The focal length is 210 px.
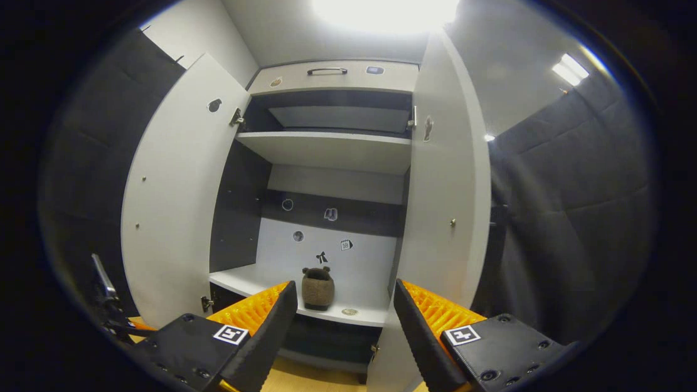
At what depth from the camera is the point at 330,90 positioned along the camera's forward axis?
55.8cm

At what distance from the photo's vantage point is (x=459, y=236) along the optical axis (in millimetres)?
147

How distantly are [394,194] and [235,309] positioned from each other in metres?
0.653

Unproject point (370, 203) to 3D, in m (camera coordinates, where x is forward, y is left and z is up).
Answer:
(0.703, -0.077, -0.030)

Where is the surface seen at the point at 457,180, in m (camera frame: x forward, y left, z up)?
(0.171, -0.103, 0.017)

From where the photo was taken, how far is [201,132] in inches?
17.09

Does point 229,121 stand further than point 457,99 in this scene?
Yes

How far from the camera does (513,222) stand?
2.595ft

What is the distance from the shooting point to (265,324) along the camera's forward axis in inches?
3.12

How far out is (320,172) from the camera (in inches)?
29.79

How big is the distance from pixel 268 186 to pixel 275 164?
4.37 inches

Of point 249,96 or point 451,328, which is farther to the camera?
point 249,96

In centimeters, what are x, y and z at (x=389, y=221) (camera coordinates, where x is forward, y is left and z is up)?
(67.5, -14.0, -10.0)

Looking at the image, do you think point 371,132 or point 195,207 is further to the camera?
point 371,132

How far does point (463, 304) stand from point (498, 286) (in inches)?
40.48

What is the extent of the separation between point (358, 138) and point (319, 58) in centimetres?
45.1

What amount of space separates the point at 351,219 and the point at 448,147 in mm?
534

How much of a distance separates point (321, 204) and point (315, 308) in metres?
0.409

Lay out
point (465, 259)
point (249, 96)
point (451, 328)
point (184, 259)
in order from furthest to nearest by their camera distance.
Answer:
point (249, 96) > point (184, 259) > point (465, 259) > point (451, 328)

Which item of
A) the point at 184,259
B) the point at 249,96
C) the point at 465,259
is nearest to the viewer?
the point at 465,259

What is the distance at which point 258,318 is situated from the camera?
8.5cm

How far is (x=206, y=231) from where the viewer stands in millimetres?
499

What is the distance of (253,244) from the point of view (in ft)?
2.333
